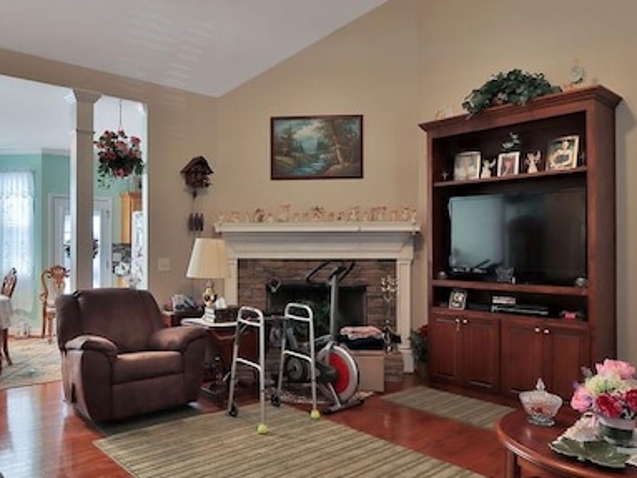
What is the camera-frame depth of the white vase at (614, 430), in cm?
202.1
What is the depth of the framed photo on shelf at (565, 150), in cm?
422.3
